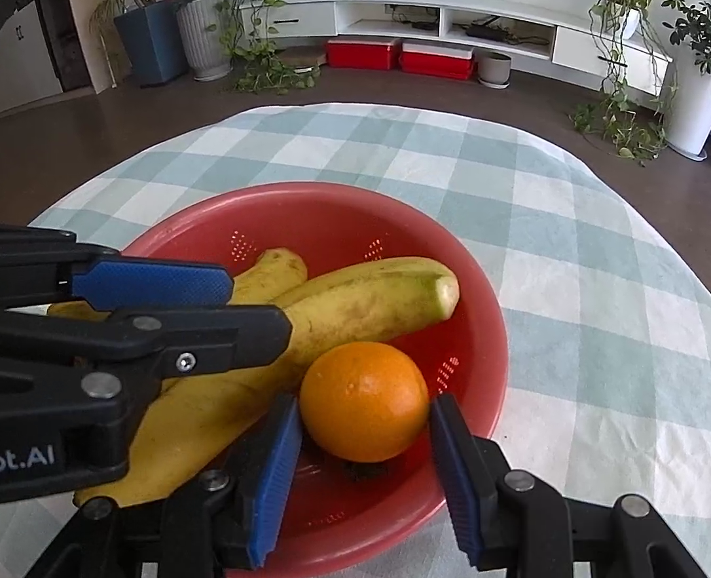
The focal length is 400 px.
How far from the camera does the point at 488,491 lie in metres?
0.069

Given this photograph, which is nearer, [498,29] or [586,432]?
[586,432]

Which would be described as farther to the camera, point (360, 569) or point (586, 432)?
point (586, 432)

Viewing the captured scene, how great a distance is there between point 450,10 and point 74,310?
76.05 inches

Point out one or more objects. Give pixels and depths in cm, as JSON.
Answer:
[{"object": "held orange", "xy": [363, 403], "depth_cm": 10.2}]

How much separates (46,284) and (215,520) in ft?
0.318

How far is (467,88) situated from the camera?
5.328 feet

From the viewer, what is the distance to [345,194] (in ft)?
0.698

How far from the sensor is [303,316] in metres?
0.139

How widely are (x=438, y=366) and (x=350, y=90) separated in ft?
5.671

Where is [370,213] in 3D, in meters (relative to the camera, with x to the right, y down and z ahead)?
(0.008, -0.039, 0.207)

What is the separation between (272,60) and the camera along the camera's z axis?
1.703 metres

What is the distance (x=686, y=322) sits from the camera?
20.3 centimetres

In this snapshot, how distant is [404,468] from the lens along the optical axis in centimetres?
12.2

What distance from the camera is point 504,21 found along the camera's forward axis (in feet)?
4.918

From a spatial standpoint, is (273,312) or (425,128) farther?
(425,128)

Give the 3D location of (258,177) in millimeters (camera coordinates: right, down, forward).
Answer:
(-83, -96, 327)

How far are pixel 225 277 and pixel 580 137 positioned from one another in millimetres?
1646
